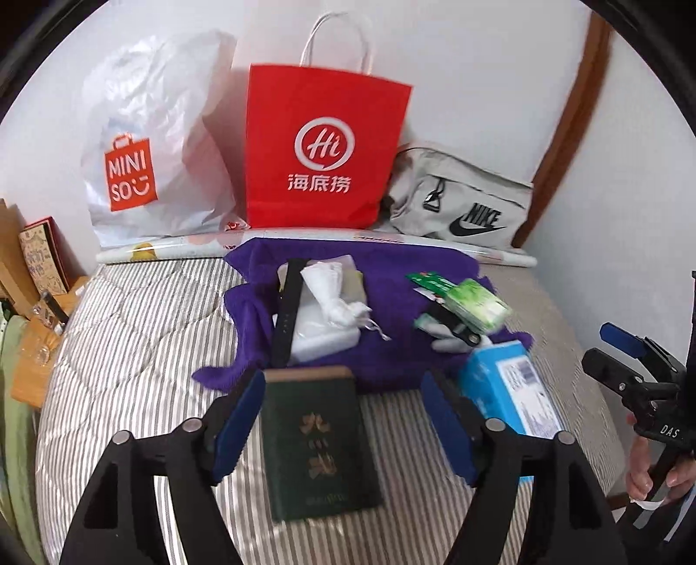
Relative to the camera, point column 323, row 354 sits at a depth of 0.267 m.
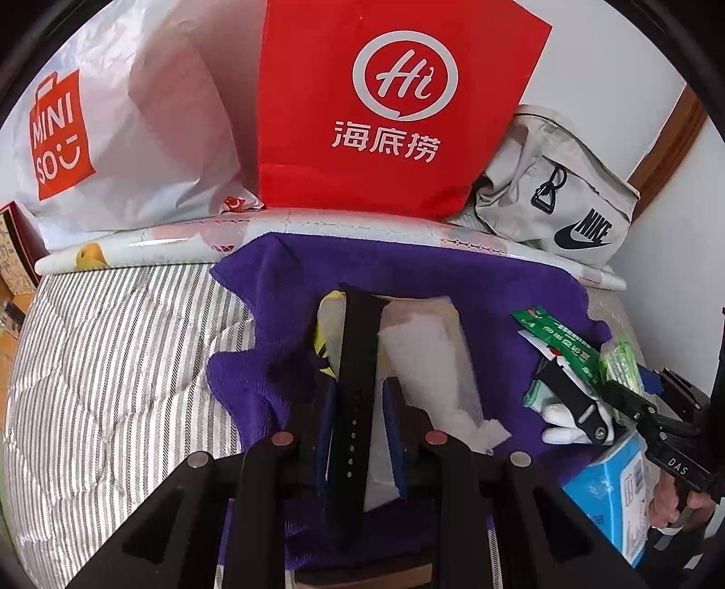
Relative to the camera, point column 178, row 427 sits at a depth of 0.144 m.
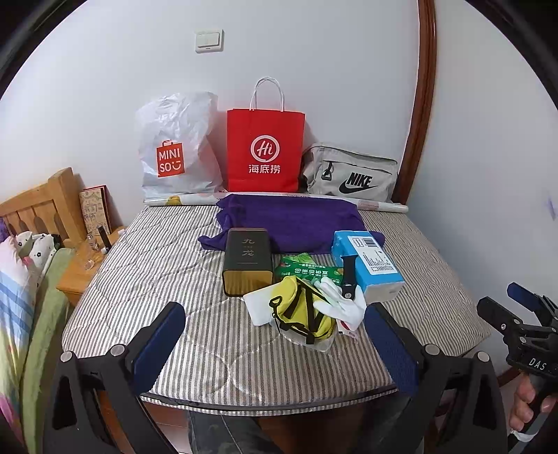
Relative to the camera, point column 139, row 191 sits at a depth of 0.723 m.
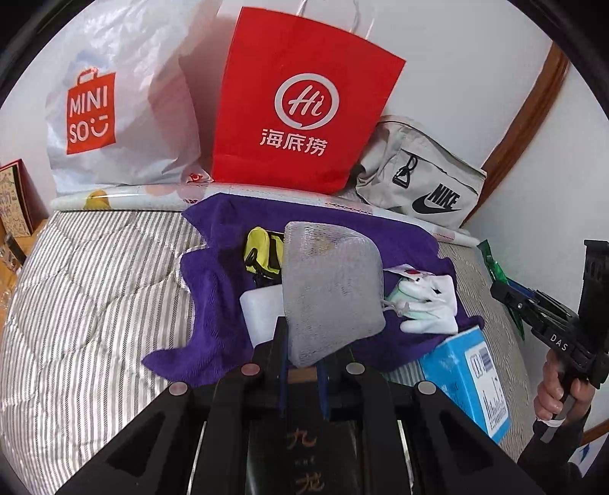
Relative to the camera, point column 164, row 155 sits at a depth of 0.240 m.
